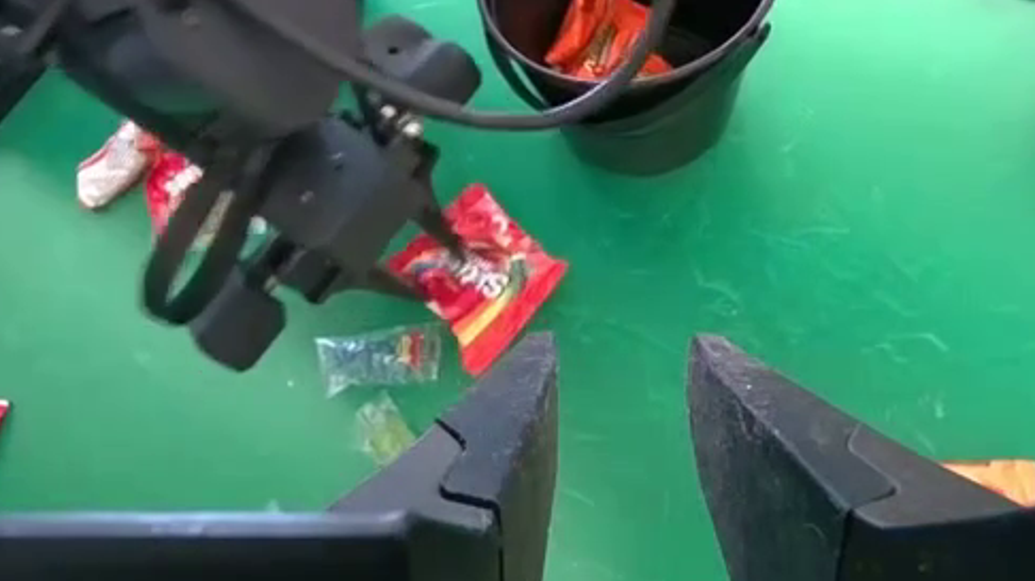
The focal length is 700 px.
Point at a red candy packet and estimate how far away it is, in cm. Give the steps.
Pixel: (488, 290)
Endpoints: (437, 314), (521, 229)
Span in the image = sqrt((521 - 437)**2 + (314 - 229)**2) = 120 px
True span ~ 6.7 cm
Distance = focal length * true span / span in the image = 700 * 6.7 / 120 = 39.1 cm
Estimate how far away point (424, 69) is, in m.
0.324
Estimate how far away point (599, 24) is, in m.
0.402
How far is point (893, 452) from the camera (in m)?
0.069
